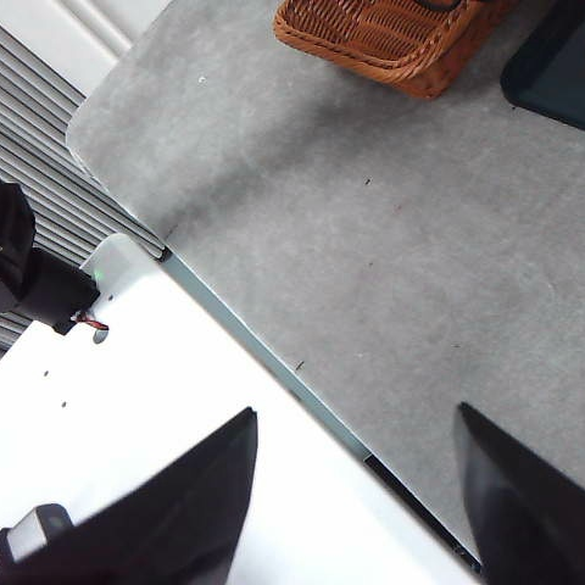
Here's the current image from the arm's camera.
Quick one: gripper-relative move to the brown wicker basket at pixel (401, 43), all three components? Right by 4 cm / up by 10 cm / forward by 42 cm.
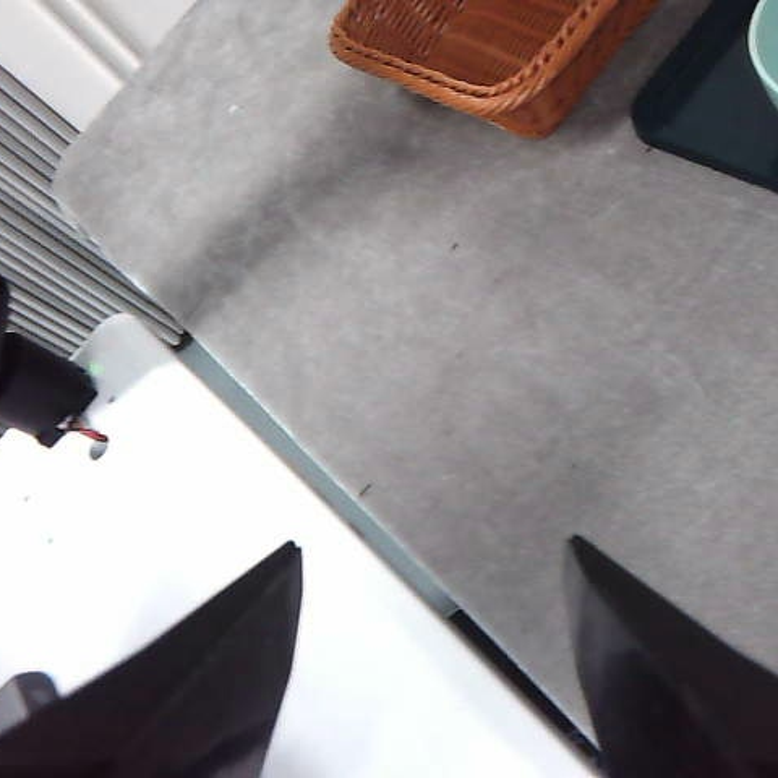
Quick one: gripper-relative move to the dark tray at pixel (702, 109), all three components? Right by 15 cm / up by 7 cm / forward by 32 cm.
